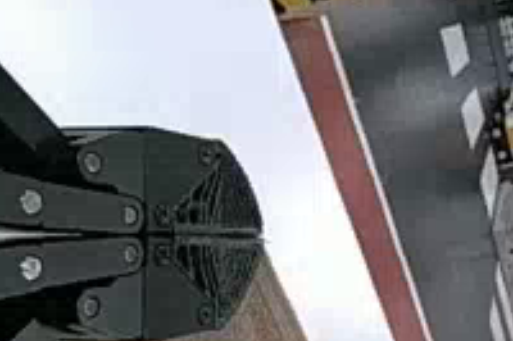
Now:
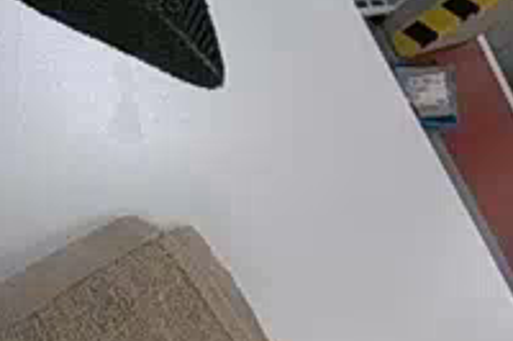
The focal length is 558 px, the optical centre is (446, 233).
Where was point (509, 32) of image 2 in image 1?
[350, 18]
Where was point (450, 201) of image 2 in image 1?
[327, 181]
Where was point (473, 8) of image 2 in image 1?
out of view
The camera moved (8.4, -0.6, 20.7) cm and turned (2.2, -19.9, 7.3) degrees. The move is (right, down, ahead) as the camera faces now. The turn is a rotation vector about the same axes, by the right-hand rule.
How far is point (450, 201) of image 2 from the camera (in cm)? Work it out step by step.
Match in image 1: (327, 181)
Lens distortion: small
Without the rotation = (327, 181) rotated by (-2.2, 19.9, -7.3) degrees = (518, 206)
Parallax in x = 518 - 450 = 68 px
Pixels from centre = 518 - 446 = 72 px
Depth = (focal length * move right - pixels from centre * move ahead) / parallax = (558 * 8.4 - 72 * 20.7) / 68 = (4687.2 - 1490.4) / 68 = 3196.8 / 68 = 47.0 cm
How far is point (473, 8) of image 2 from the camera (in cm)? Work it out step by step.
Match in image 1: out of view, so can't triangulate
Depth: about 194.8 cm
